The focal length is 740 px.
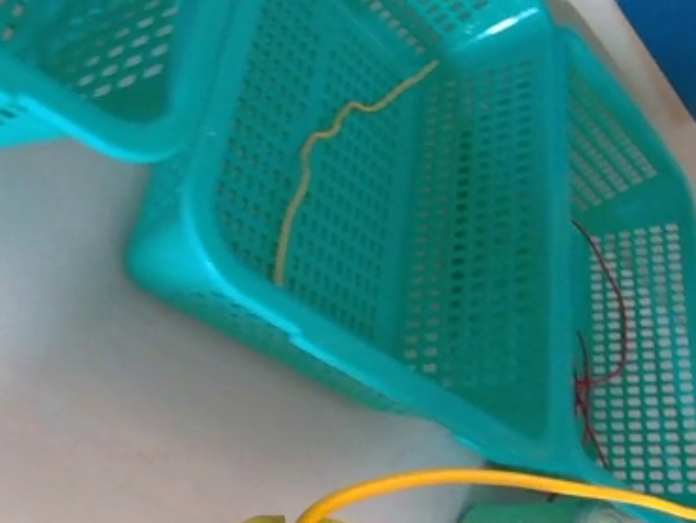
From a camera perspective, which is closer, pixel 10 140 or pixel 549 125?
pixel 10 140

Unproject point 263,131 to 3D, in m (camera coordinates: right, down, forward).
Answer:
(-0.051, -0.077, 0.443)

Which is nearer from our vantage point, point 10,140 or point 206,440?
point 10,140

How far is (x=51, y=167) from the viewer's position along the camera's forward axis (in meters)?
0.33

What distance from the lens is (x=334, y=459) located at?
1.392 feet

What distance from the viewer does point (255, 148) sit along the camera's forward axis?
0.43 meters

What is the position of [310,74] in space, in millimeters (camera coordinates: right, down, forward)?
(-26, -123, 494)

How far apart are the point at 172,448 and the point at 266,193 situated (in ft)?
0.52

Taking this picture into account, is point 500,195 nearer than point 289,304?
No

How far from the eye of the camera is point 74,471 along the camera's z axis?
0.30 m

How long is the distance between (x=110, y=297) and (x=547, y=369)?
0.789ft

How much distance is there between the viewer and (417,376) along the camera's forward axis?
326 millimetres

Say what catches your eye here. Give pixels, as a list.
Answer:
- thin yellow cable (583, 491)

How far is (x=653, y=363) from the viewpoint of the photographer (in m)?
0.66

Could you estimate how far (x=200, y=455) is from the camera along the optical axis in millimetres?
354

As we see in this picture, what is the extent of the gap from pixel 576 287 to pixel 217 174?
0.52 meters

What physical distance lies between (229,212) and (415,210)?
0.17 m

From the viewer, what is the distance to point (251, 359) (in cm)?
39.6
